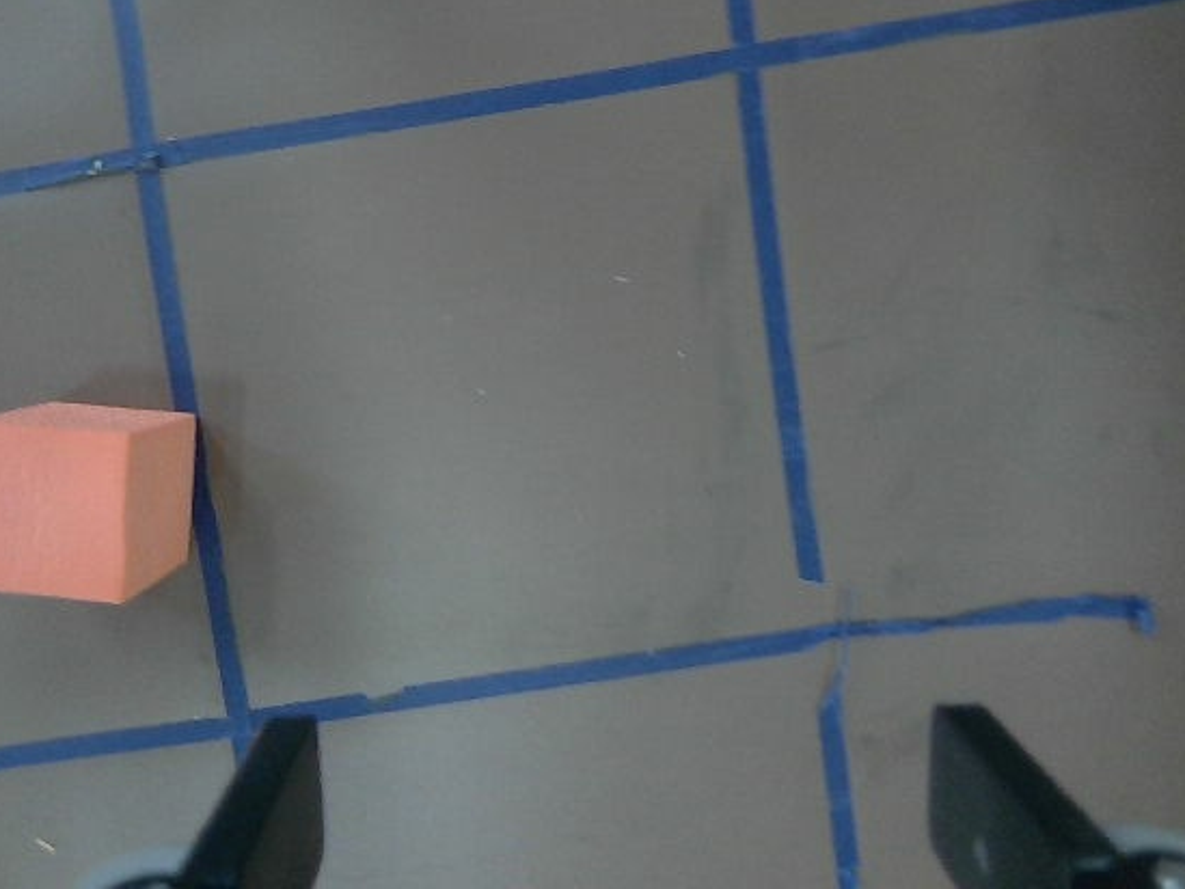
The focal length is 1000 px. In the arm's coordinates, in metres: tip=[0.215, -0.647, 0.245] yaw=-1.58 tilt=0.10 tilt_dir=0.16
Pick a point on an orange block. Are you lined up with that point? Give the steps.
Orange block: pixel (80, 488)
Where the gripper would land: (590, 514)
Error right in the picture ≈ -0.179 m
Error up in the picture ≈ 0.021 m
Picture right, in the arm's axes = (cos(yaw), sin(yaw)) = (cos(-1.58), sin(-1.58)) = (-0.009, -1.000)
Picture up, in the arm's axes = (-sin(yaw), cos(yaw)) = (1.000, -0.009)
Move = error right · picture right + error up · picture up = -0.179 · (-0.009, -1.000) + 0.021 · (1.000, -0.009) = (0.023, 0.179) m
New position = tip + move = (0.215, -0.647) + (0.023, 0.179) = (0.238, -0.468) m
Length of the move = √(0.023² + 0.179²) = 0.180 m
Lined up (within 0.02 m)? 0.180 ≥ 0.02, so no
